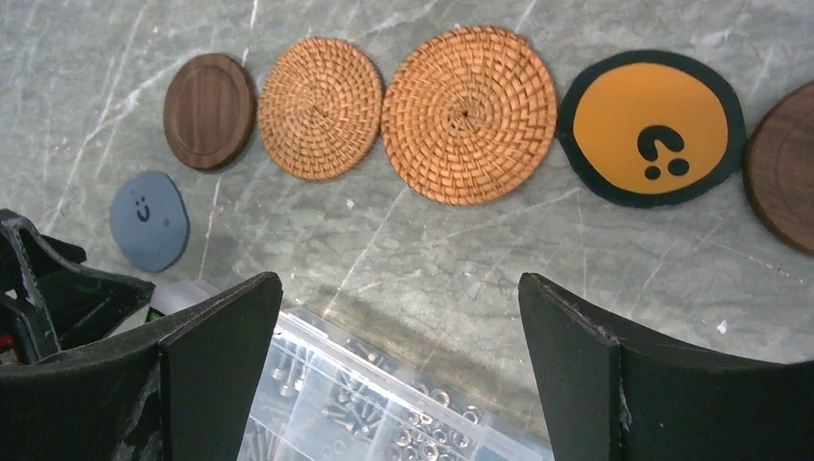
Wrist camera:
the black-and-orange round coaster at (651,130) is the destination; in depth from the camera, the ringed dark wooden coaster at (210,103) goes closer
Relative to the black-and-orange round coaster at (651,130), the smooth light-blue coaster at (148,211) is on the left in the image.
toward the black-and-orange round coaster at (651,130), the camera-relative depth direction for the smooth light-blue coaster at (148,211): closer
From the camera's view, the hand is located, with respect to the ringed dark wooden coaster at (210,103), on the right.
